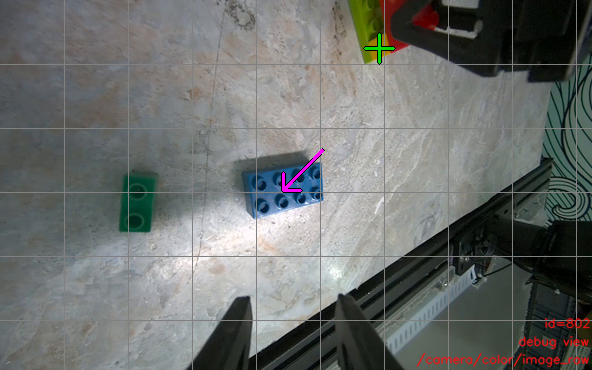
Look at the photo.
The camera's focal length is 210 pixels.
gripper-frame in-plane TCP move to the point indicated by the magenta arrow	Left by 0.7 cm, then up by 1.4 cm.
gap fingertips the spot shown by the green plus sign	19.9 cm.
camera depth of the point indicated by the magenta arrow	16.0 cm.
